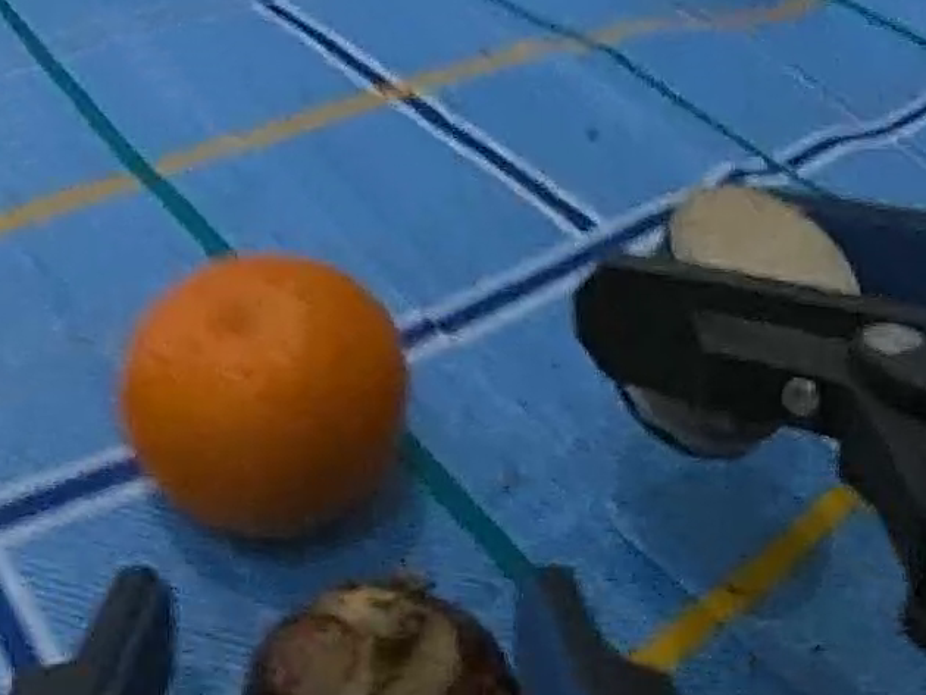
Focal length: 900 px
direction to move the pale-topped fruit @ (762, 238) to reach the big orange @ (262, 390), left or right: left
In this shot, the vertical image direction of the pale-topped fruit @ (762, 238) with respect to the big orange @ (262, 390) is up.
